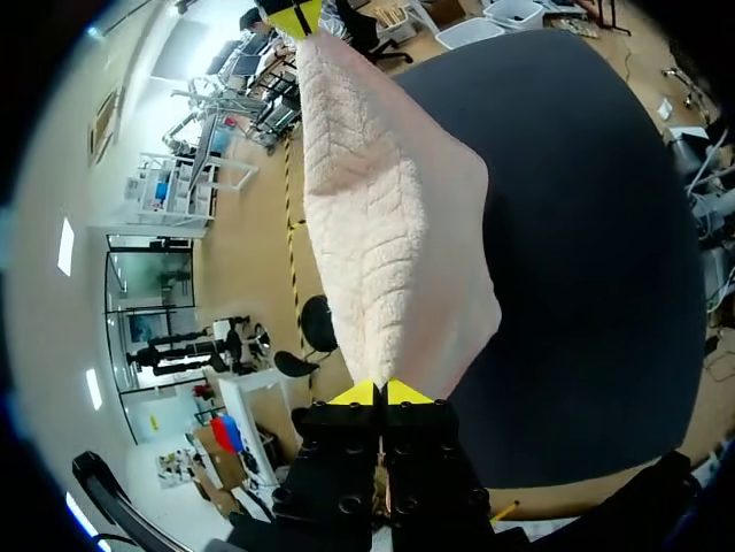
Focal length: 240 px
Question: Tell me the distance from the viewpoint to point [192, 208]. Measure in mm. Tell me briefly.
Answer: From the lens, point [192, 208] is about 2877 mm away.

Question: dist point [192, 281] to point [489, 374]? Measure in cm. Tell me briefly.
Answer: The direct distance between point [192, 281] and point [489, 374] works out to 550.4 cm.

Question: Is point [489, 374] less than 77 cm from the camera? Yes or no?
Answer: Yes.

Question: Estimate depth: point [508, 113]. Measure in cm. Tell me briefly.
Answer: Point [508, 113] appears at a camera distance of 38.0 cm.

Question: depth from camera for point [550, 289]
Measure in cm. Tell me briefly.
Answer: In this image, the depth of point [550, 289] is roughly 36.9 cm.

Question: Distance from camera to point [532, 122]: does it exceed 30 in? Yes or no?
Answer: No.

